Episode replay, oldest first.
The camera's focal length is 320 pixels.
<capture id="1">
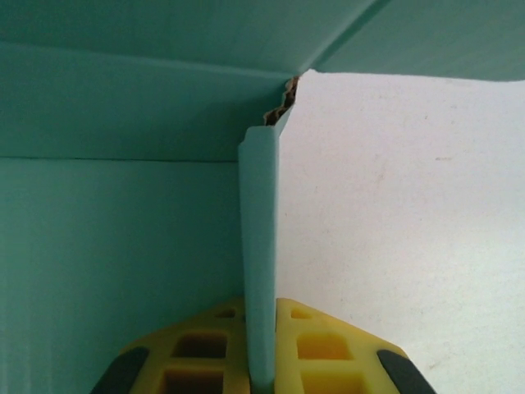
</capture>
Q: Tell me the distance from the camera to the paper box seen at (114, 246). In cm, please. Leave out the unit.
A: 8.7
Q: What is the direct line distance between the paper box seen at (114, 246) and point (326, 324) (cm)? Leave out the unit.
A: 5.9
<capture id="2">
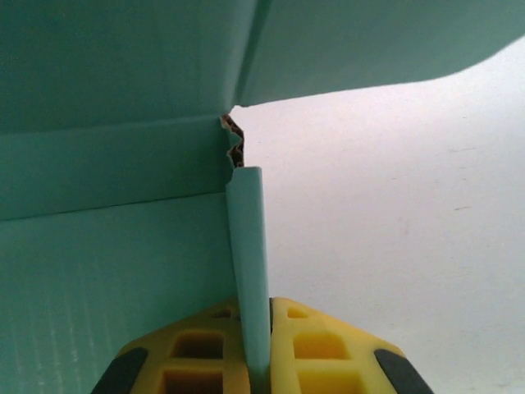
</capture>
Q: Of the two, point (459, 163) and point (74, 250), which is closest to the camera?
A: point (74, 250)
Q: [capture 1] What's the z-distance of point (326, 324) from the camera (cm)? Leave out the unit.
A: 7.4
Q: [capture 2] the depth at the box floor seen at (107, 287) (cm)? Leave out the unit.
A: 10.0
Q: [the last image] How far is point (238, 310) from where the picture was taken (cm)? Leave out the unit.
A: 8.2
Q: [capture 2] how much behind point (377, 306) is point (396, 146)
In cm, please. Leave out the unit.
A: 2.6
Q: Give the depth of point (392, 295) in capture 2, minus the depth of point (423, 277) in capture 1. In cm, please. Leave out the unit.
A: 3.3
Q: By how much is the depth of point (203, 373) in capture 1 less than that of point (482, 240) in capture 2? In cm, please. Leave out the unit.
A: 9.7
